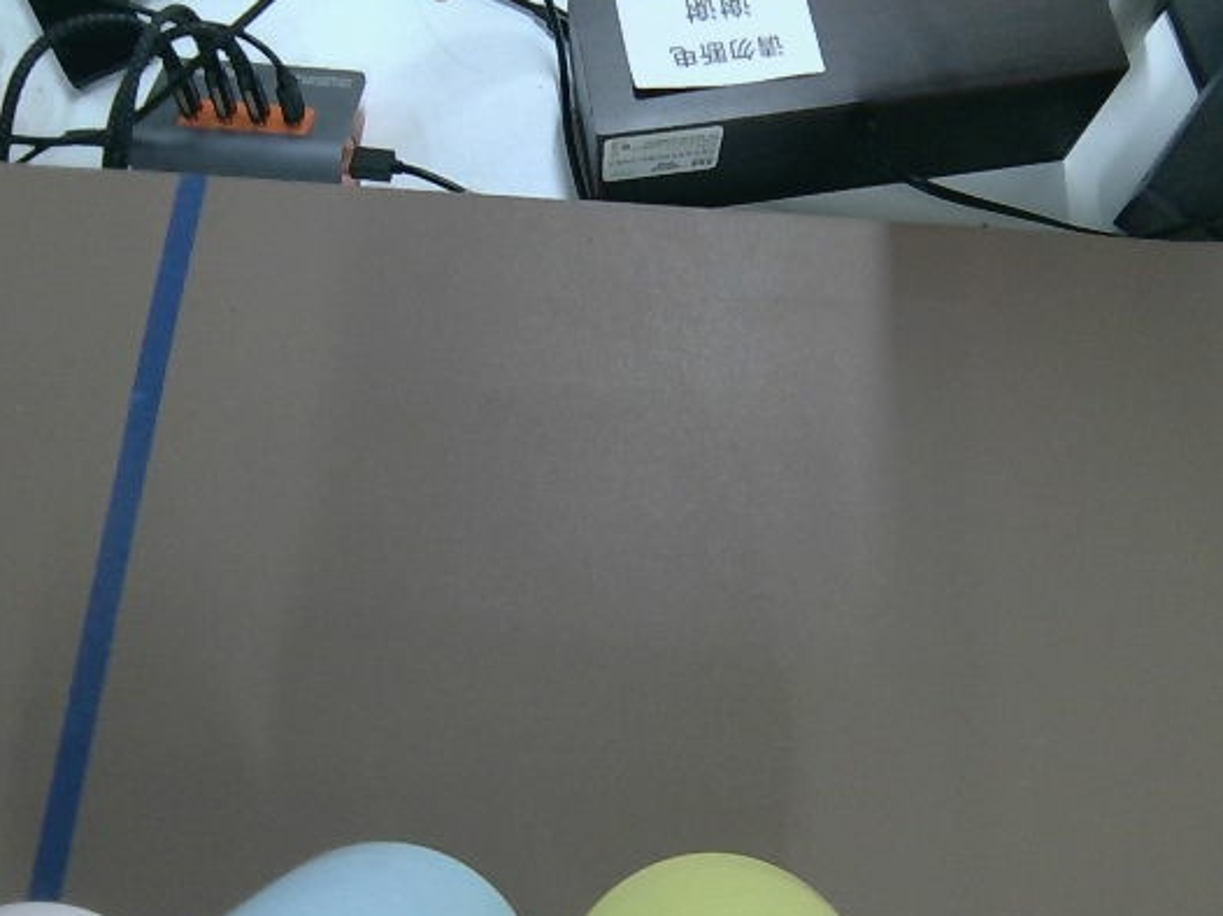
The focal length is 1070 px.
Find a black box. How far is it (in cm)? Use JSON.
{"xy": [973, 56], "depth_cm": 44.7}
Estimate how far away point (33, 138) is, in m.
0.472
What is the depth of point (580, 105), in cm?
46.8
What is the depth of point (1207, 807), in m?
0.334
